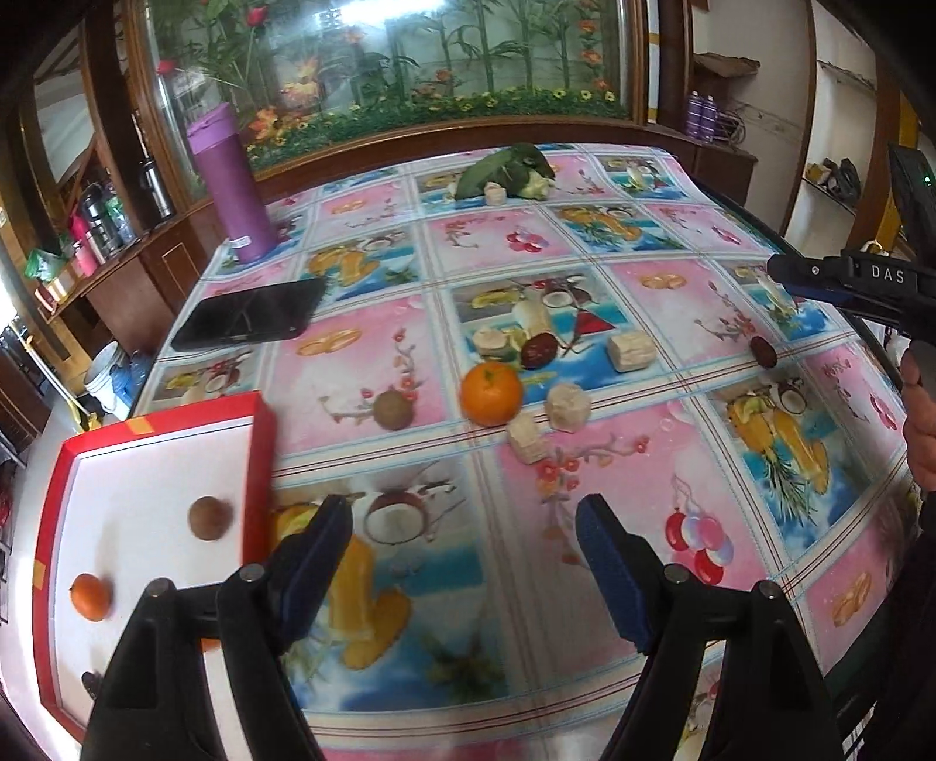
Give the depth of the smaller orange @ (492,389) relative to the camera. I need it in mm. Somewhere near 185 mm.
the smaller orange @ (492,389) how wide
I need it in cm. roughly 3.3 cm
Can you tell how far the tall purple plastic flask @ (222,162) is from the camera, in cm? Looks like 28.2 cm.
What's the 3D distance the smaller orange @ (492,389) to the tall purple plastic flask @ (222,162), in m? Looks like 0.421 m.
